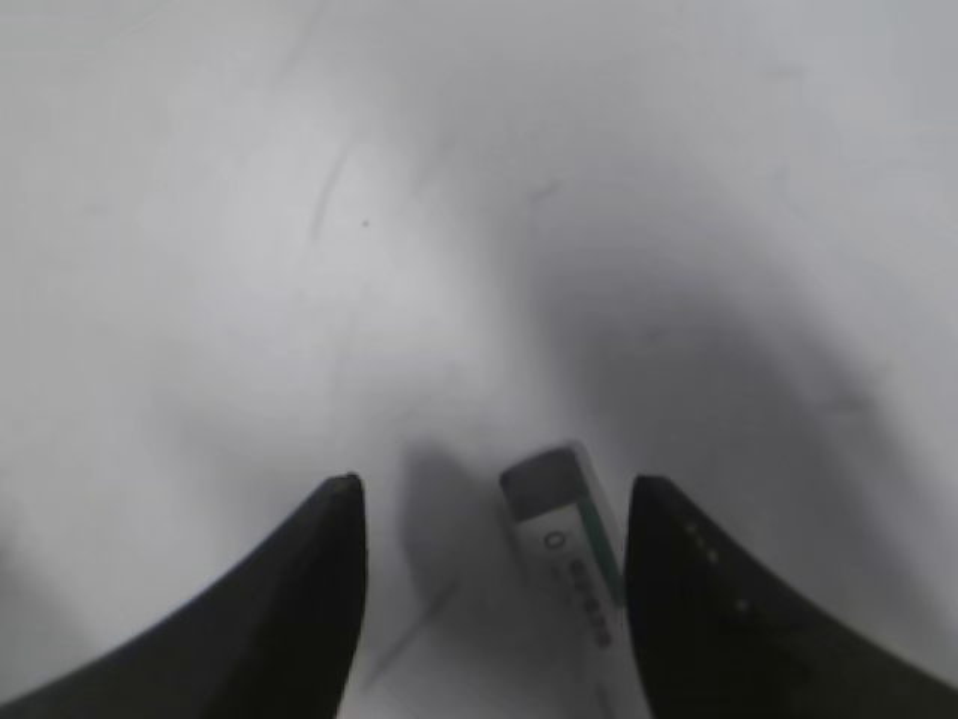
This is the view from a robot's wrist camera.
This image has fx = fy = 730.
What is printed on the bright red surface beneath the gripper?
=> The surface beneath the gripper is not red; it is a pale greyish white with scattered marks.
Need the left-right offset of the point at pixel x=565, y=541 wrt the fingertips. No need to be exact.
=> 14 mm to the right.
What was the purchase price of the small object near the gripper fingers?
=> The photo cannot show its price.
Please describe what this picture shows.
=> The picture shows two dark gripper fingers above a pale, scuffed surface, with a small boxy object that has a dark end and a light side bearing dark markings partly visible between them.
